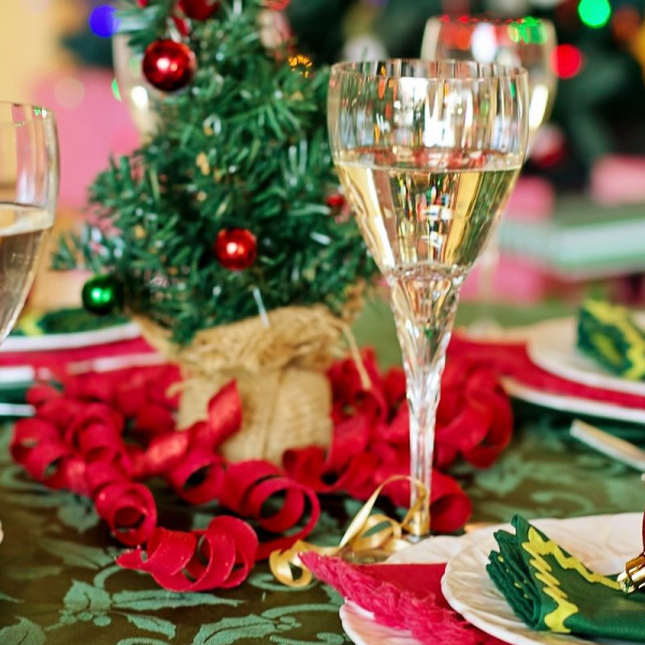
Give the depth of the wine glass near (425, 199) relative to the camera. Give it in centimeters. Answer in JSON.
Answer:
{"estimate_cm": 71.8}
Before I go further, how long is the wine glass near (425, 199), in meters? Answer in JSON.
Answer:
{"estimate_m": 0.196}
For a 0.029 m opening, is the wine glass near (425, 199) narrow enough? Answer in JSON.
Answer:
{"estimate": false}
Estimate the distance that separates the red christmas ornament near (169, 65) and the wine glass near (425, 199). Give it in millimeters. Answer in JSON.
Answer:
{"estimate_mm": 160}
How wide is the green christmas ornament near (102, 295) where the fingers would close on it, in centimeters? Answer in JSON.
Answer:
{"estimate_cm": 1.9}
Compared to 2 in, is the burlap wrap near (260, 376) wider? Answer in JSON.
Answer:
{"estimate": true}
